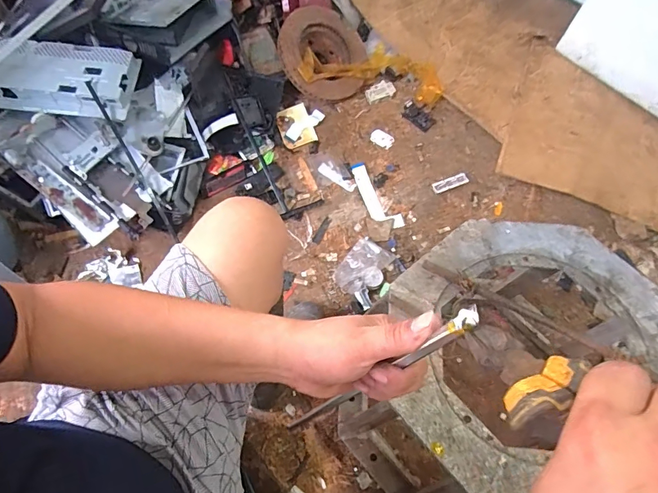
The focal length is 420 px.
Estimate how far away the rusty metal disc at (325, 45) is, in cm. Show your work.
Edges: (322, 6), (322, 101)
Actual size: about 26.1 cm
Size in the image = 101 - 6 = 95 px
Distance = focal length * actual size / size in the image = 420 * 26.1 / 95 = 115.4 cm
